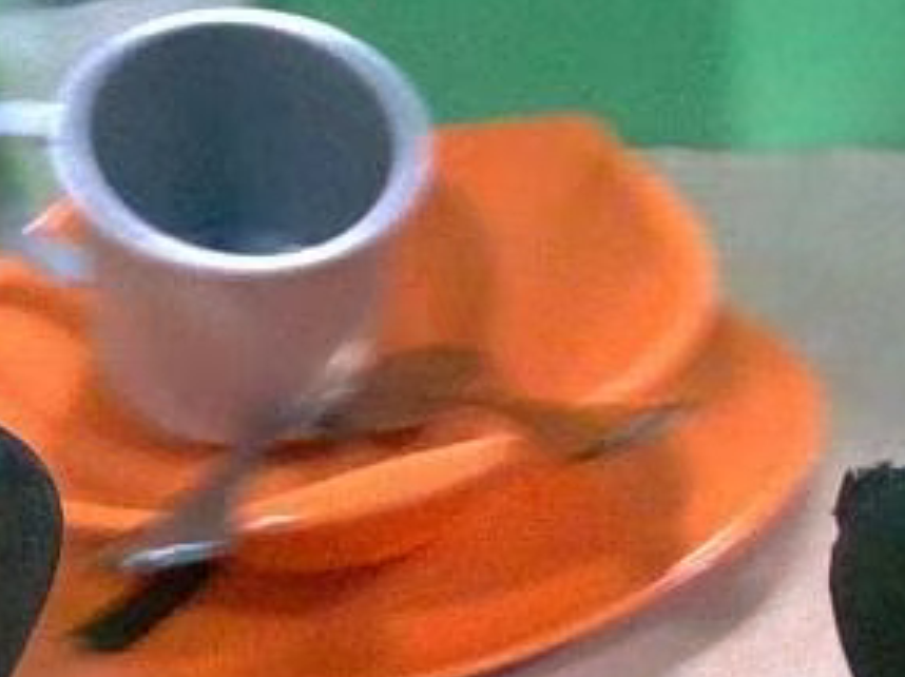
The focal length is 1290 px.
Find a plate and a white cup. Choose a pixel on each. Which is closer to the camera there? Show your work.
Plate: pixel (574, 545), depth ≈ 27.8 cm
White cup: pixel (238, 150), depth ≈ 30.9 cm
Depths: 27.8 < 30.9
Answer: plate
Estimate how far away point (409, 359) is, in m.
0.33
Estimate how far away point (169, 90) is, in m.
0.30
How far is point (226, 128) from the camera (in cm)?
30.8
